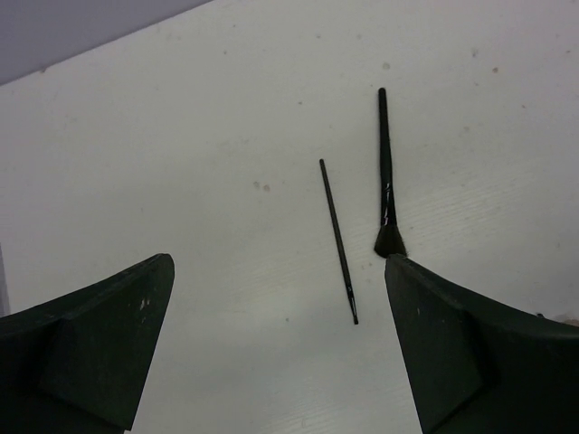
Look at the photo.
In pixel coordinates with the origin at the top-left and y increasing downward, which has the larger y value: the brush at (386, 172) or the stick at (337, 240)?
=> The stick
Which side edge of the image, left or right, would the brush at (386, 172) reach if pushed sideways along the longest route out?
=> Left
